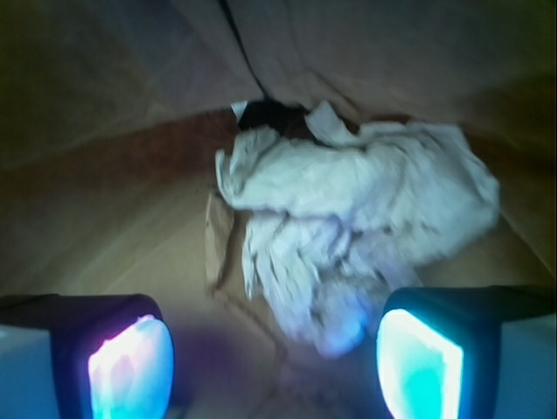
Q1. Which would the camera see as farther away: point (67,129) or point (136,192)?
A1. point (136,192)

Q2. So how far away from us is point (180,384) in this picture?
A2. 8.4 centimeters

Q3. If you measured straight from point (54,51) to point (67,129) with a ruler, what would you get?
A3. 2.1 centimeters

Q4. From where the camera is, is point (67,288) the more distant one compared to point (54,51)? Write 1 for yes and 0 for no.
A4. 1

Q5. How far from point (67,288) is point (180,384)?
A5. 5.3 centimeters

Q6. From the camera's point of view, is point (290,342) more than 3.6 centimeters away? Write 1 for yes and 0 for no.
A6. 1

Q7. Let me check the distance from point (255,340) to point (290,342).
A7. 1.1 centimeters

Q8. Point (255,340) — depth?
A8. 8.7 centimeters

